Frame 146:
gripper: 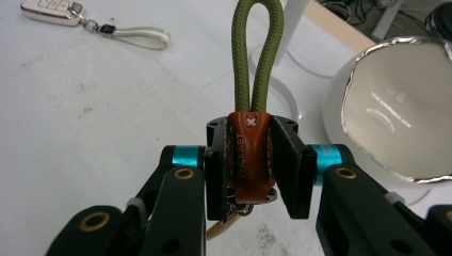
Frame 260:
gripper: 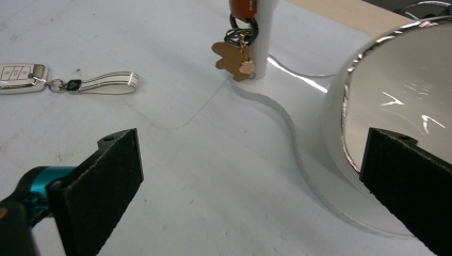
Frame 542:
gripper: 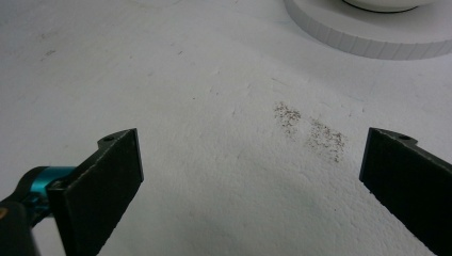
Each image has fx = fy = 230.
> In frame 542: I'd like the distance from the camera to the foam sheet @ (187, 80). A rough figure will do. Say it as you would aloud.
Eighteen centimetres
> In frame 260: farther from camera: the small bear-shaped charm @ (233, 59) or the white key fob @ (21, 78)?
The white key fob
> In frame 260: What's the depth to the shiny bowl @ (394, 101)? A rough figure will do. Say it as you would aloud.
Twenty centimetres
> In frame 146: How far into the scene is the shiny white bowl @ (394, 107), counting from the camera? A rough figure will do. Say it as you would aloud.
Twenty-five centimetres
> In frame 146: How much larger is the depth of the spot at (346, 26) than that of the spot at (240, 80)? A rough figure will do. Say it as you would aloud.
Thirty-one centimetres
